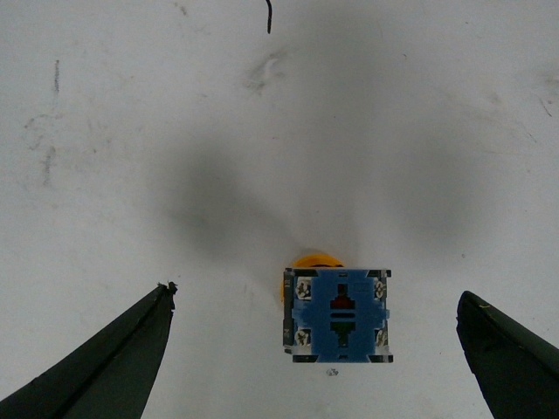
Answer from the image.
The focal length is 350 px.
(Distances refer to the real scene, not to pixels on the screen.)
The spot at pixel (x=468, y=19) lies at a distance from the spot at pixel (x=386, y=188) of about 11.5 cm.
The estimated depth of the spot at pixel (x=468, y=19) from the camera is 20.4 cm.
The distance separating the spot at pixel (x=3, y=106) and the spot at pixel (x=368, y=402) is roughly 25.7 cm.
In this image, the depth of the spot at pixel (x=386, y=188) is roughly 19.1 cm.
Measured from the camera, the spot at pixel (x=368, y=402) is 17.9 cm away.
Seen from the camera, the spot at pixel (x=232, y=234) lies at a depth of 18.8 cm.
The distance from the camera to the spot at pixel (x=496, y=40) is 20.3 cm.
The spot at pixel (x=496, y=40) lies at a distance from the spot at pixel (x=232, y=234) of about 19.1 cm.
